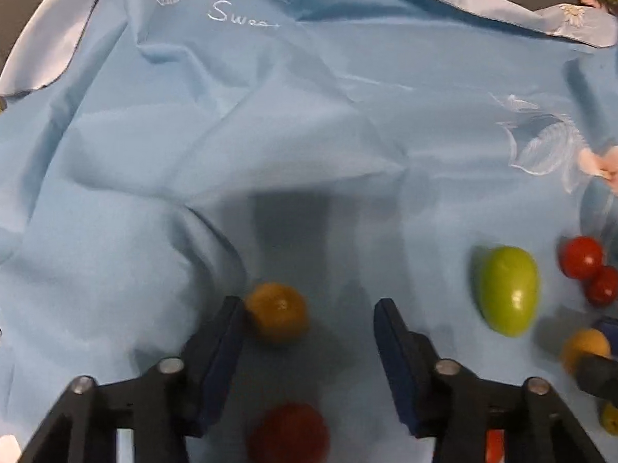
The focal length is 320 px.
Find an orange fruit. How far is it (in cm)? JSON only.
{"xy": [275, 313], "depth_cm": 12.0}
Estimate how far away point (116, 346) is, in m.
0.097
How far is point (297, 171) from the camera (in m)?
0.147
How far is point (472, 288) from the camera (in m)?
0.149
